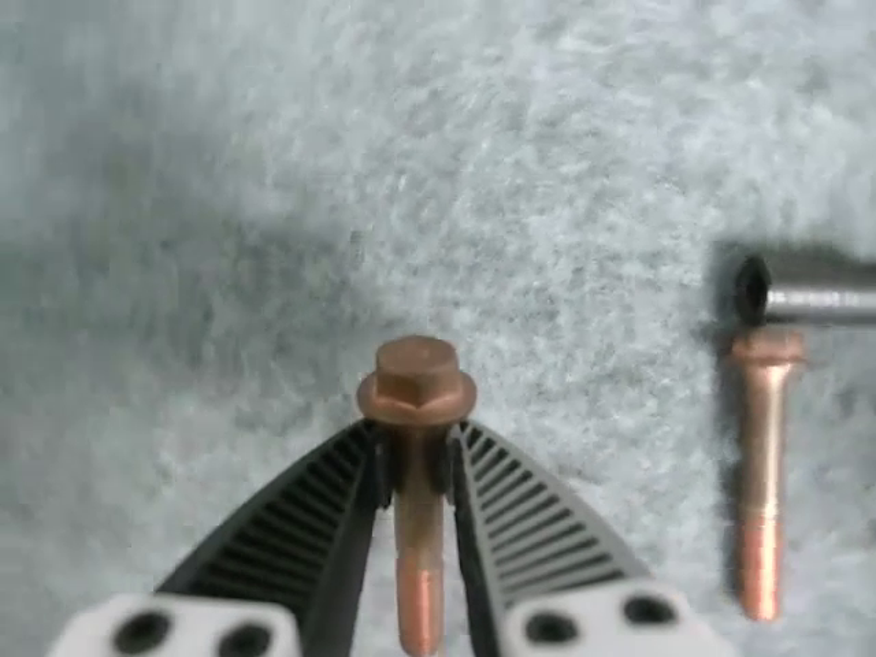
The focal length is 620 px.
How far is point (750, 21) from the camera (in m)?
0.168
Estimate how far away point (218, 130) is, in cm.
16.6
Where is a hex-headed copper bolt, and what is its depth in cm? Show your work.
Pixel: (768, 355)
Endpoints: (768, 329), (768, 620)
Apparent span = 620 − 329 = 291 px
Actual span ≈ 7.3 cm
Distance = focal length × actual span ÷ apparent span = 620 × 7.3 ÷ 291 = 15.6 cm
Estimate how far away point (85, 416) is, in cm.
16.3
